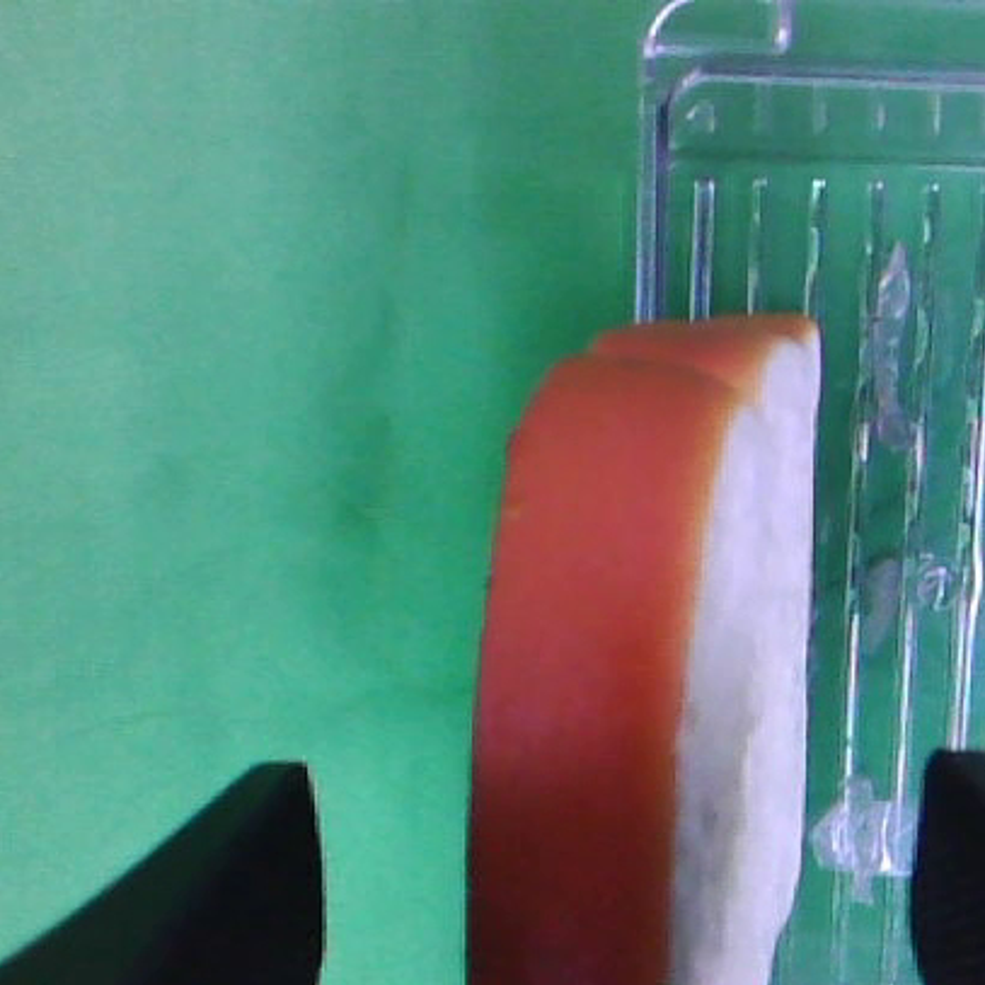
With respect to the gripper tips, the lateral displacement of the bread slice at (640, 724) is 0.1 inches to the right.
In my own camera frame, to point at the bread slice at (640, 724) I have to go up.
